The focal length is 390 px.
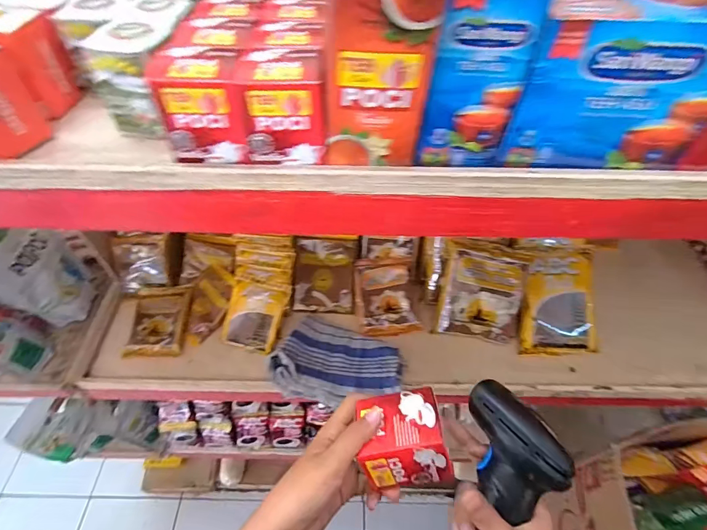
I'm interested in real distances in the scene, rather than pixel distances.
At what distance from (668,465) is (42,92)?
1.072m

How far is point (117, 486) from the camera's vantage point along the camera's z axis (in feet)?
4.294

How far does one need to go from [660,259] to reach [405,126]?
77.3 cm

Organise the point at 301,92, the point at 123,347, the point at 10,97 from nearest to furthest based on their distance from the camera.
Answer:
the point at 301,92
the point at 10,97
the point at 123,347

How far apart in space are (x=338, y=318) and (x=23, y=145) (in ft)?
1.593

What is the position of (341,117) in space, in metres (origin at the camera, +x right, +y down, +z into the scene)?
(-0.008, -0.099, 0.261)

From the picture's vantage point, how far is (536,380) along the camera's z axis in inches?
24.51

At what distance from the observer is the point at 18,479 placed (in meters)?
1.361

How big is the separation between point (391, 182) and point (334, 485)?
0.242 meters

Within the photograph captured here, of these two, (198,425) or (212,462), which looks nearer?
(198,425)

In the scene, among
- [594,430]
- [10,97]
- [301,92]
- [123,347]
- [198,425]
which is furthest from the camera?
[594,430]

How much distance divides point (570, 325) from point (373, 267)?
33.6 cm

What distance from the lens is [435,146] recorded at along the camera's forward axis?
0.289m

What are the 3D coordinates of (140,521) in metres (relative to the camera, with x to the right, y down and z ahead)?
(-0.701, 0.845, 1.267)

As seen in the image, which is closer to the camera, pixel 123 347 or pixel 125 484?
pixel 123 347

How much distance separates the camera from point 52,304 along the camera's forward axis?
2.060ft

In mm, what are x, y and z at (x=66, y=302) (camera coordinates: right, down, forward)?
(-484, 64, 644)

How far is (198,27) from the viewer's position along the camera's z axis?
0.296 metres

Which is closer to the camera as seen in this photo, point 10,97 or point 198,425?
point 10,97

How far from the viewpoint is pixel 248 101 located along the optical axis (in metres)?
0.253

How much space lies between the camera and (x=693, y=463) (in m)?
0.707

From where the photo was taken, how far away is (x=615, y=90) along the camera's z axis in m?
0.253

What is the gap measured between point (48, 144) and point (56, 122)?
2.6 cm
